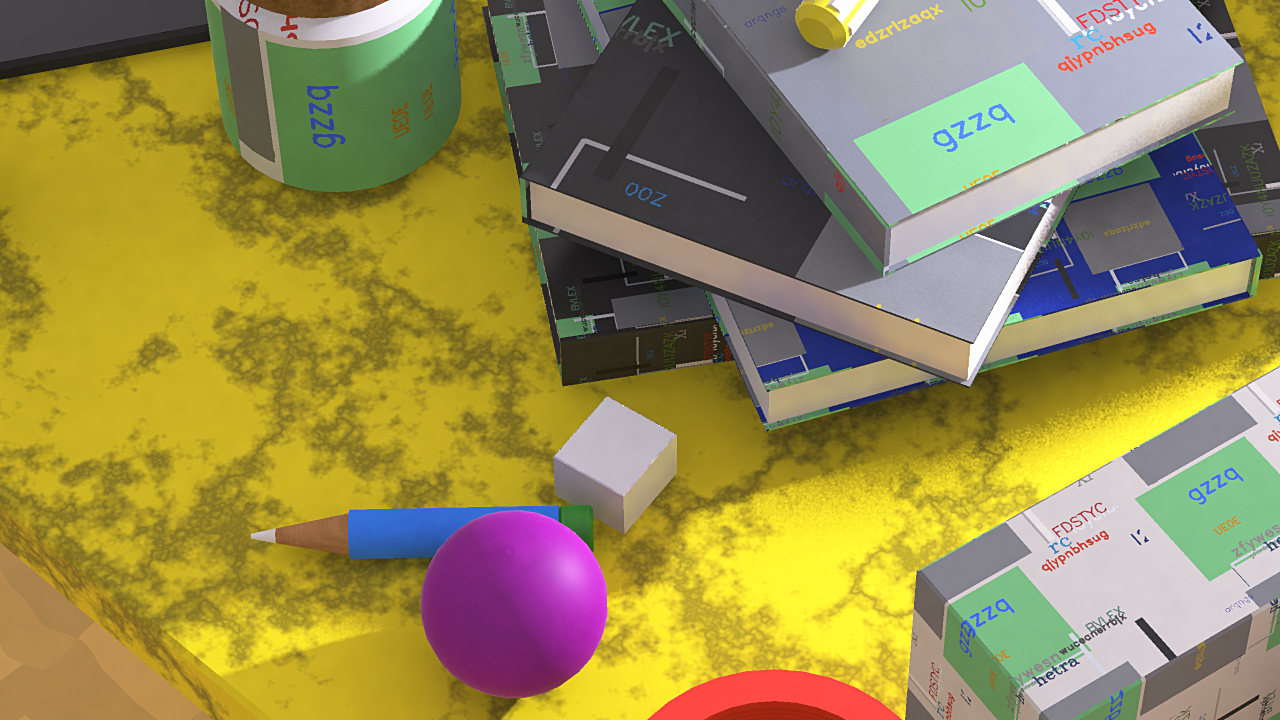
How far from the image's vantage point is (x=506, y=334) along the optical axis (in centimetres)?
128.8

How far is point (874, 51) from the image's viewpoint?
4.053ft

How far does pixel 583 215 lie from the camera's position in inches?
48.90

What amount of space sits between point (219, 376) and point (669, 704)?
0.676ft

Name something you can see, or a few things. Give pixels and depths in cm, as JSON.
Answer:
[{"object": "block", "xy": [615, 464], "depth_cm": 122.9}]

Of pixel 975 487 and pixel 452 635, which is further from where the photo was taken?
pixel 975 487

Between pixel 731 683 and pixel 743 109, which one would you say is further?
pixel 743 109

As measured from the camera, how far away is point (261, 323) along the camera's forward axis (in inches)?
50.85

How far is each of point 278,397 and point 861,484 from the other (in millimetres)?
192

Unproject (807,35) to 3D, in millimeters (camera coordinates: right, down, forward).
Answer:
(53, -102, 1230)

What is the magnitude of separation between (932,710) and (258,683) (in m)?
0.278

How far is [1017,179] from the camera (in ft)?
3.988

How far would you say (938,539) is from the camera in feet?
4.054

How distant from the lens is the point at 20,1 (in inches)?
53.92

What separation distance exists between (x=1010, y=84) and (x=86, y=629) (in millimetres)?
848

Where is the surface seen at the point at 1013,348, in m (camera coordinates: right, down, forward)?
(0.119, -0.004, 1.244)

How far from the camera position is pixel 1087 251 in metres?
1.247
